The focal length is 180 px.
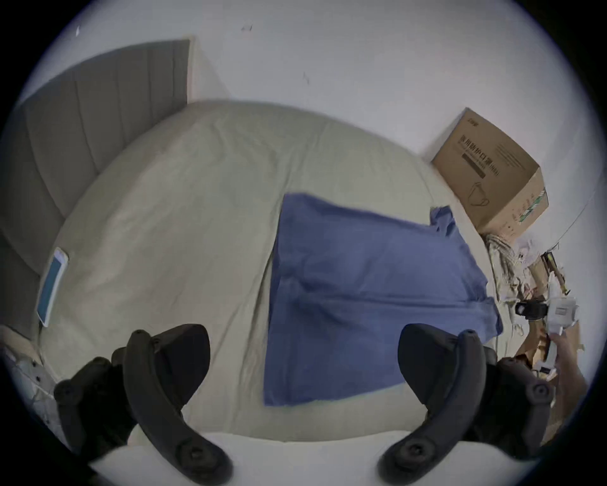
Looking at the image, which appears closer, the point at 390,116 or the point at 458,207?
the point at 458,207

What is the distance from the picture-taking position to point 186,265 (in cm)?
22.0

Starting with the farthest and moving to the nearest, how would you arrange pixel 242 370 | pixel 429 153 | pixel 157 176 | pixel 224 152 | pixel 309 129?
pixel 429 153, pixel 309 129, pixel 224 152, pixel 157 176, pixel 242 370

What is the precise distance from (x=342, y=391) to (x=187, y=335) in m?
0.220

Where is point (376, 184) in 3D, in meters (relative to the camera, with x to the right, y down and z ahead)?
(0.209, -0.171, 0.471)

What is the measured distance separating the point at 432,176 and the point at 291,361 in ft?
3.281

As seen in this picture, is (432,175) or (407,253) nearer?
(407,253)

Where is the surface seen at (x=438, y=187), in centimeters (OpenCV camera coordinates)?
(63.6, -26.8, 67.3)

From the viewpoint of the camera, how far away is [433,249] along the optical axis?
382 millimetres

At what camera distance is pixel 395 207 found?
43.3 cm

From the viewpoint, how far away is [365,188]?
438mm

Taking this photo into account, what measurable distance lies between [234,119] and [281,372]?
720mm

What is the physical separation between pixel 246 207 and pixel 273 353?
9.30 inches

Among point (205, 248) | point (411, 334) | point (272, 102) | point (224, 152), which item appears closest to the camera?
point (411, 334)

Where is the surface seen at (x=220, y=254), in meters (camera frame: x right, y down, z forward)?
(-0.122, 0.015, 0.245)

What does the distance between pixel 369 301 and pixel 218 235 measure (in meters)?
0.257

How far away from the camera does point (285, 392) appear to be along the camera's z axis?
0.166 m

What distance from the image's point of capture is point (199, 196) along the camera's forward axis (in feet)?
0.955

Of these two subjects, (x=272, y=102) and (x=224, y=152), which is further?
(x=272, y=102)

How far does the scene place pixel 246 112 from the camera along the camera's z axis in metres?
0.575

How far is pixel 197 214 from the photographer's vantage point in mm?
269

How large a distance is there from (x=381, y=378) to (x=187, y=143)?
67.1 centimetres

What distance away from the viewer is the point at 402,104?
2.176 feet
